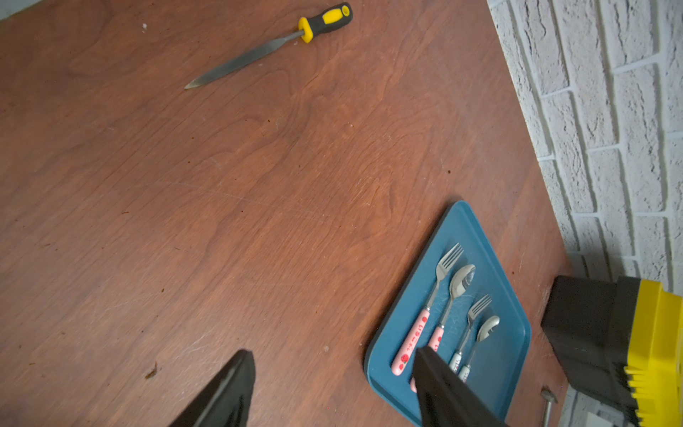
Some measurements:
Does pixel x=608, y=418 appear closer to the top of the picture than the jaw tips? No.
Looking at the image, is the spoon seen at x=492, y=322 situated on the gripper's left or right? The answer is right.
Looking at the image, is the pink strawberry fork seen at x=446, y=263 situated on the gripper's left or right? The answer is right.
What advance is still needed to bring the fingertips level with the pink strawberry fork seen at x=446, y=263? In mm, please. 218mm more.
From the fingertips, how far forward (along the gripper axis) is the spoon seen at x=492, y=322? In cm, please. 21.8cm or so.
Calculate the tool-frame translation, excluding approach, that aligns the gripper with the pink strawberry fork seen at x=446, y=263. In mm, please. It's 159mm right and 122mm down.
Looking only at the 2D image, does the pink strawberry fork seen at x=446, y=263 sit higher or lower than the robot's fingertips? The pink strawberry fork seen at x=446, y=263 is higher in the 2D image.
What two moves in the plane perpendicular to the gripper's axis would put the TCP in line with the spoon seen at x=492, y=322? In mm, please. It's 257mm right and 235mm down in the gripper's frame.
